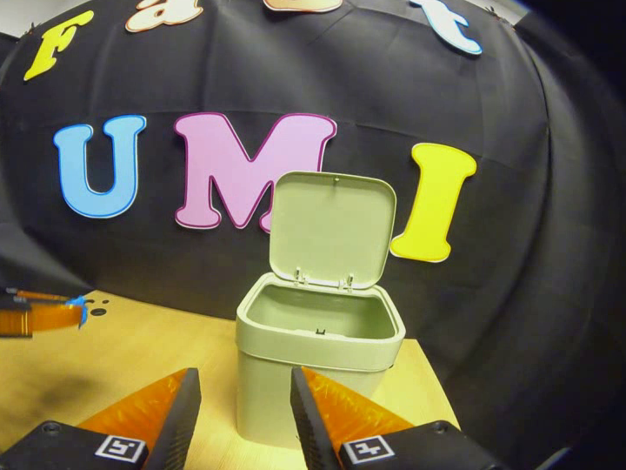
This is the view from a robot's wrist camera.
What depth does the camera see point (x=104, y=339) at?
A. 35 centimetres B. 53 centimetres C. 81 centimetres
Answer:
B. 53 centimetres
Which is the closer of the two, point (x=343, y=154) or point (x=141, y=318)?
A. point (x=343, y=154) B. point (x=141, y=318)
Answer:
A. point (x=343, y=154)
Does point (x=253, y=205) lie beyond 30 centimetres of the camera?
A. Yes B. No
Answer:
A. Yes
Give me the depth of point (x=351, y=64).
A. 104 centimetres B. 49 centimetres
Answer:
B. 49 centimetres
